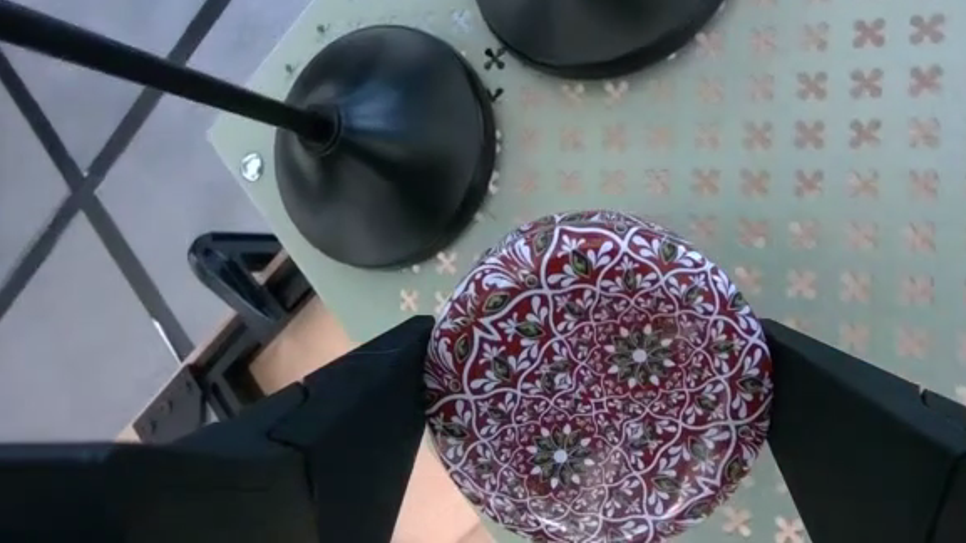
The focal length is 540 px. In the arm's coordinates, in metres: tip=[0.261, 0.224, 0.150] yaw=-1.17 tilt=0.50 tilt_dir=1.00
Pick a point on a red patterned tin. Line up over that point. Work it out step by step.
Red patterned tin: pixel (600, 379)
Where the gripper would land: (589, 341)
Offset right in the picture ~ 0.005 m
Offset up in the picture ~ -0.005 m
Picture right, in the arm's axes = (cos(yaw), sin(yaw)) = (cos(-1.17), sin(-1.17)) = (0.390, -0.921)
Picture up, in the arm's axes = (-sin(yaw), cos(yaw)) = (0.921, 0.390)
Move = offset right * picture right + offset up * picture up = 0.005 * (0.390, -0.921) + (-0.005) * (0.921, 0.390) = (-0.003, -0.007) m
Goal = tip + move = (0.261, 0.224) + (-0.003, -0.007) = (0.258, 0.217) m
Distance to move = sqrt((-0.003)**2 + (-0.007)**2) = 0.008 m
Already lined up (within 0.02 m)? 0.008 < 0.02, so yes
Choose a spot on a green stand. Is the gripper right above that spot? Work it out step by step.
Green stand: pixel (903, 141)
Where the gripper would land: (589, 341)
Offset right in the picture ~ 0.063 m
Offset up in the picture ~ 0.042 m
Picture right, in the arm's axes = (cos(yaw), sin(yaw)) = (cos(-1.17), sin(-1.17)) = (0.390, -0.921)
Picture up, in the arm's axes = (-sin(yaw), cos(yaw)) = (0.921, 0.390)
Move = offset right * picture right + offset up * picture up = 0.063 * (0.390, -0.921) + 0.042 * (0.921, 0.390) = (0.063, -0.042) m
Goal = tip + move = (0.261, 0.224) + (0.063, -0.042) = (0.324, 0.182) m
Distance to move = sqrt(0.063**2 + (-0.042)**2) = 0.076 m
Lined up (within 0.02 m)? 0.076 >= 0.02, so no
